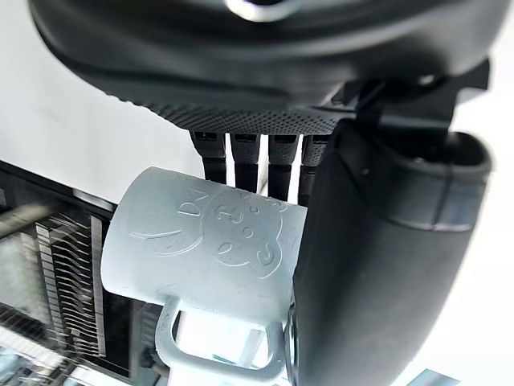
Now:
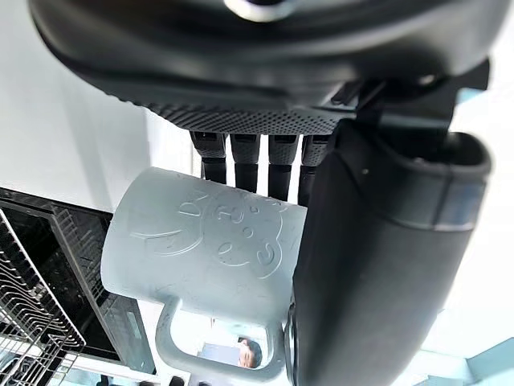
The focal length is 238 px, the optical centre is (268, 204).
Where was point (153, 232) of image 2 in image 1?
moved
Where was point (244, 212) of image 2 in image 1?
moved
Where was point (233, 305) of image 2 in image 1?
moved
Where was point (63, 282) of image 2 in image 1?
hidden
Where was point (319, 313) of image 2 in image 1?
on the gripper
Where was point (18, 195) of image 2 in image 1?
hidden
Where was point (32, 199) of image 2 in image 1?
hidden
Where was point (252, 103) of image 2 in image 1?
on the gripper
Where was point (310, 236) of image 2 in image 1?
on the gripper
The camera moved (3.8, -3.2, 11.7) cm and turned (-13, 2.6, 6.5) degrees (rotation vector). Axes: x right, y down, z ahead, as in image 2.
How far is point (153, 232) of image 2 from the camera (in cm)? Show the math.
Match in image 1: it moved, so can't triangulate
Estimated depth ≈ 10.1 cm
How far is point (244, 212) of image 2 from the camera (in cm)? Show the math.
Match in image 1: it moved, so can't triangulate
Estimated depth ≈ 10.5 cm
